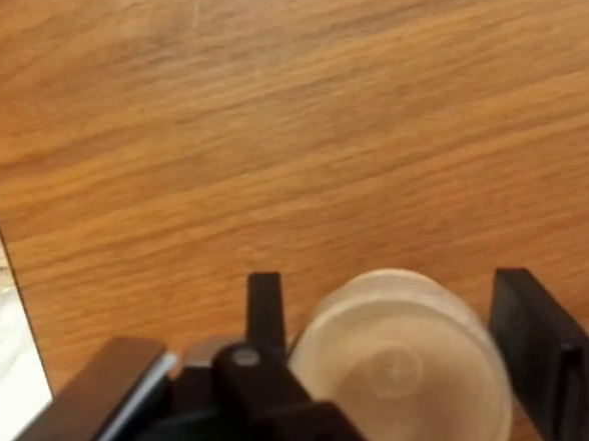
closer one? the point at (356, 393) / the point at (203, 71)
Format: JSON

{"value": "point at (356, 393)"}

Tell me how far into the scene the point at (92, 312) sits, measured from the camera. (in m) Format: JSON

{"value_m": 0.247}

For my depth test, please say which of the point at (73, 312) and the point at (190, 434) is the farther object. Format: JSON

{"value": "point at (73, 312)"}

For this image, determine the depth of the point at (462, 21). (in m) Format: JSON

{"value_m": 0.221}

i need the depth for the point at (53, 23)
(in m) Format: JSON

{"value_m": 0.241}

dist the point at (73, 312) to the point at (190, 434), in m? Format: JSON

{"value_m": 0.147}

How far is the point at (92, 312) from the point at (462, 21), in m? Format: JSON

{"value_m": 0.151}

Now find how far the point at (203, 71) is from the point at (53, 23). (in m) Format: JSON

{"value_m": 0.054}

